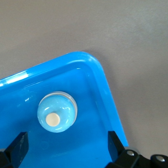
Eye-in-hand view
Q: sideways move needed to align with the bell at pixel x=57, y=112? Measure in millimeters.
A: Roughly 16 mm to the left.
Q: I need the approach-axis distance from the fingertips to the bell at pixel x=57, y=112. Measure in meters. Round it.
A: I'd say 0.03 m.
